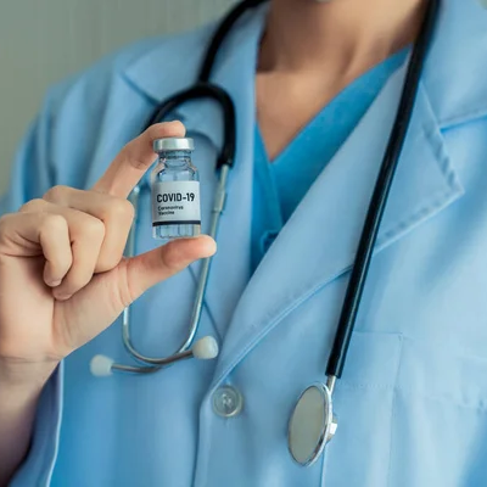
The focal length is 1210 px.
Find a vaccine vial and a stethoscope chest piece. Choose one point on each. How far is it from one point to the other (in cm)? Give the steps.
Vaccine vial: at (175, 190), depth ≈ 52.5 cm
Stethoscope chest piece: at (312, 424), depth ≈ 57.1 cm
Difference in the image plane ≈ 12.5 cm
Depth difference = 57.1 − 52.5 = 4.6 cm
Total distance = √(difference in the image plane² + depth difference²) = √(12.5² + 4.6²) = 13.3 cm
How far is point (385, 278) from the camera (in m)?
0.605
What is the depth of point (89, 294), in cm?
55.5
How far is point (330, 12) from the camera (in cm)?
68.9
